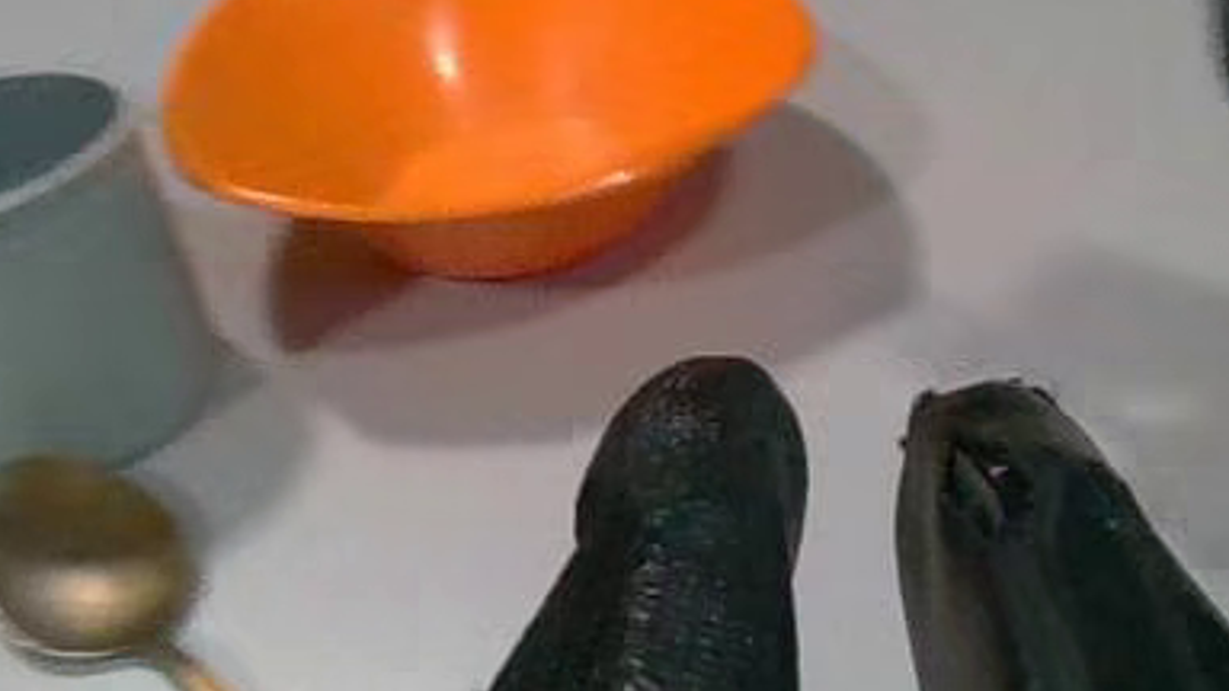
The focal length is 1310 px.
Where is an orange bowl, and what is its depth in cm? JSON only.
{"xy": [494, 97], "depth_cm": 44.0}
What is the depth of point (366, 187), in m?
0.41
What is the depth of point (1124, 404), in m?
0.32
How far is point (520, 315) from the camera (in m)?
0.37
